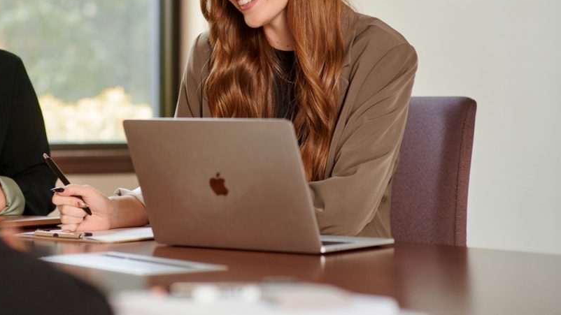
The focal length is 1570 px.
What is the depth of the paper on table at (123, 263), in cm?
257.4
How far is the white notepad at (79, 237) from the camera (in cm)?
293.4
